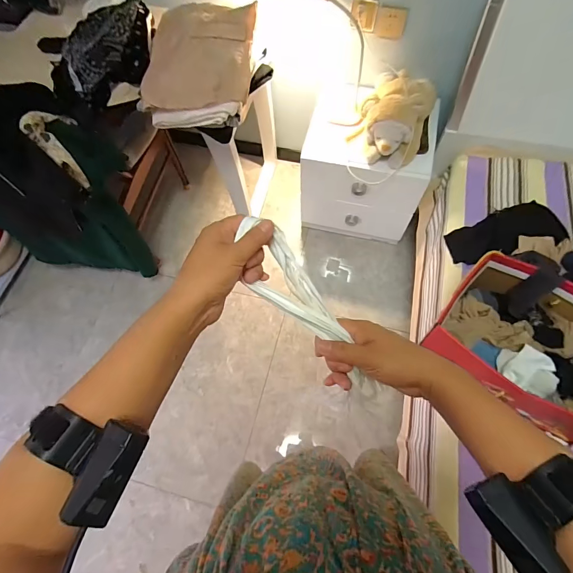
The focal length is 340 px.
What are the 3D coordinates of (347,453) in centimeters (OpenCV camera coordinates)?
(23.3, 63.5, 129.8)

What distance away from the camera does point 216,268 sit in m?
0.33

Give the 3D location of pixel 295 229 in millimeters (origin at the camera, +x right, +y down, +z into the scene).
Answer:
(42, -275, 1644)

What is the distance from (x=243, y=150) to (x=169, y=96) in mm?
934

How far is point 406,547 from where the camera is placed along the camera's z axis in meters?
0.30

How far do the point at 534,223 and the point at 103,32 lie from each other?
1358 mm

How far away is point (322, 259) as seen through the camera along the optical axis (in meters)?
1.56

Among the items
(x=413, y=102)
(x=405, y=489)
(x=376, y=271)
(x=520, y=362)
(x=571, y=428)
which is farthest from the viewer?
(x=376, y=271)

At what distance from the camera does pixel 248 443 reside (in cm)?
129.3

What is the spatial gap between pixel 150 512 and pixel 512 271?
133.6 cm

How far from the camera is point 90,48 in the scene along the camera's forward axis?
37.92 inches

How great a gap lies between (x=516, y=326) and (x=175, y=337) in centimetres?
86.7

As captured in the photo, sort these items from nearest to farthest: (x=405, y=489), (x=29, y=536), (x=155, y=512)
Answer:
(x=29, y=536) → (x=405, y=489) → (x=155, y=512)

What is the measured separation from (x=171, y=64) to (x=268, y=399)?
3.724 feet

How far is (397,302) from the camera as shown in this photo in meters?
1.45

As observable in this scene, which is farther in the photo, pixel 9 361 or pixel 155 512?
pixel 9 361

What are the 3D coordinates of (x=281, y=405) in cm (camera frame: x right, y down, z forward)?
(-2.0, 46.7, 134.3)

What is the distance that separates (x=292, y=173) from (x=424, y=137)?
0.73 metres

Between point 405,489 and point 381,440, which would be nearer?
point 405,489

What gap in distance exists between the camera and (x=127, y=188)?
1240 mm

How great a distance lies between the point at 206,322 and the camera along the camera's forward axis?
13.16 inches

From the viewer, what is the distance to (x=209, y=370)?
4.597 feet

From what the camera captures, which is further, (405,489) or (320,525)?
(405,489)
